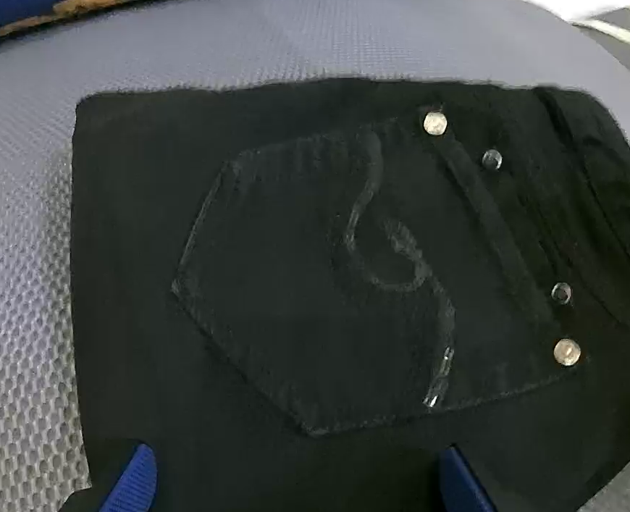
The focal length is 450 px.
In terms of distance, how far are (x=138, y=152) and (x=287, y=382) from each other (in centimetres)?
10.6

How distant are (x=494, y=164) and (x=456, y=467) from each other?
0.130 m

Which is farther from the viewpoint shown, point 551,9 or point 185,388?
point 551,9

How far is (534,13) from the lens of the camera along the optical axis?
1.663 feet

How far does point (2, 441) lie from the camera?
0.125 metres

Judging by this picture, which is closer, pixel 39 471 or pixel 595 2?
pixel 39 471

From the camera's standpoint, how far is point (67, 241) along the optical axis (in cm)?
18.2

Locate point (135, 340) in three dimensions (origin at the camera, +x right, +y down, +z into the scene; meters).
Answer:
(-0.056, 0.025, 0.129)

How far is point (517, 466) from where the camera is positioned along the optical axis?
0.395 ft

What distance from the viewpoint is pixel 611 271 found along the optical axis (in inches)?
6.25

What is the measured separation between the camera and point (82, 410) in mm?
118

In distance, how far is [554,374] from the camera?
0.136 meters

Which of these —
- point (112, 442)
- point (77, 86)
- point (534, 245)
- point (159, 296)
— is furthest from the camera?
point (77, 86)

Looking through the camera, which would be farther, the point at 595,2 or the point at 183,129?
the point at 595,2

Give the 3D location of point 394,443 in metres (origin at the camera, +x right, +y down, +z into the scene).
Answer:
(0.024, 0.055, 0.121)

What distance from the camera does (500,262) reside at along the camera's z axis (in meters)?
0.158

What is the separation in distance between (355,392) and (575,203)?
131 mm

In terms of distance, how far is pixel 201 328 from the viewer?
134 mm

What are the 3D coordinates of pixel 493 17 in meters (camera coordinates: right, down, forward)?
(0.208, -0.288, 0.441)

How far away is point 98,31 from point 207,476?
1.203 ft

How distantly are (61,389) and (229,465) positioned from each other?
0.257 ft

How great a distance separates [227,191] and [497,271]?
0.341 feet

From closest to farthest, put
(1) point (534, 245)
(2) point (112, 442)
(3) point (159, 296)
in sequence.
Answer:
(2) point (112, 442) < (3) point (159, 296) < (1) point (534, 245)
